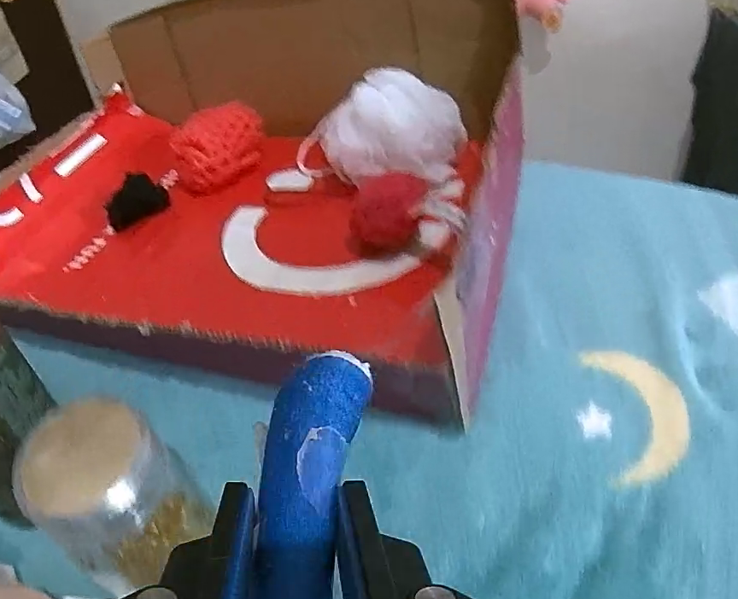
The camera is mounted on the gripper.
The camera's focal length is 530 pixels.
blue sponge roll position in the image: (308, 477)
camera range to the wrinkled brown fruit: no wrinkled brown fruit in this image
